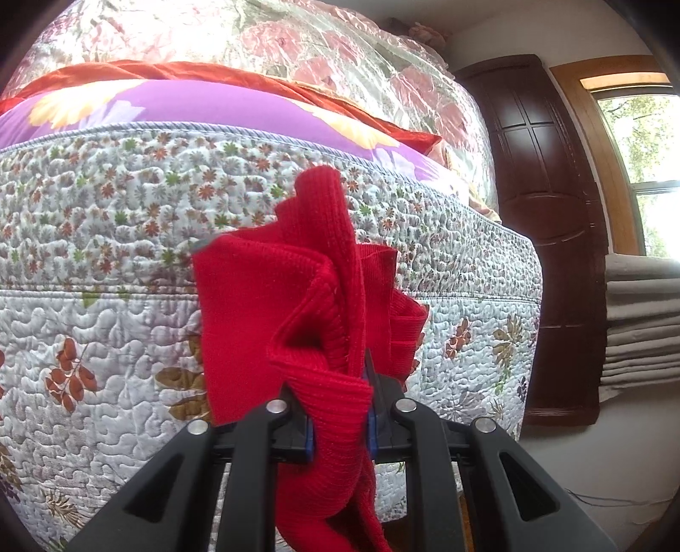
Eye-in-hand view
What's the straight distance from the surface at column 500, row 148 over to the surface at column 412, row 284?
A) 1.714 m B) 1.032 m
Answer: B
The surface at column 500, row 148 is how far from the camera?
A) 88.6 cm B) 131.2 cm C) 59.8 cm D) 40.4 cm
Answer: A
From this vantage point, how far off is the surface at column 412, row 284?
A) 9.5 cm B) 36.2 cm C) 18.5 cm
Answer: B
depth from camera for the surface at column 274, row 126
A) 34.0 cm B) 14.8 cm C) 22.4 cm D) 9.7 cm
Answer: C
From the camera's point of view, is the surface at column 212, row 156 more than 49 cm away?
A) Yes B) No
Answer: B
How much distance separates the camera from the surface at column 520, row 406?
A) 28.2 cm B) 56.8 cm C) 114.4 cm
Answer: B
